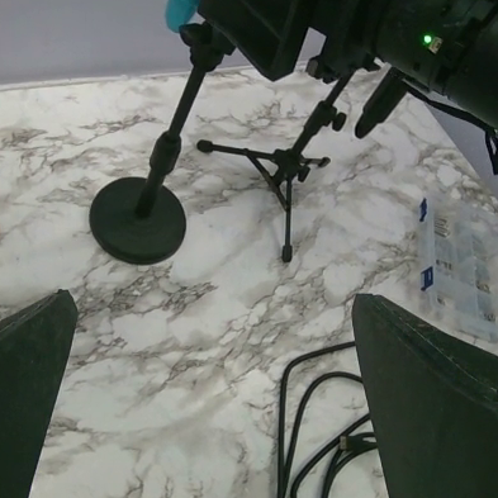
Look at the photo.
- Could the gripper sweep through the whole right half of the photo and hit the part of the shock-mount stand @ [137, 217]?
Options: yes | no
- no
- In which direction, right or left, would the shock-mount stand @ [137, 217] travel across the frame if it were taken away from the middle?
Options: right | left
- left
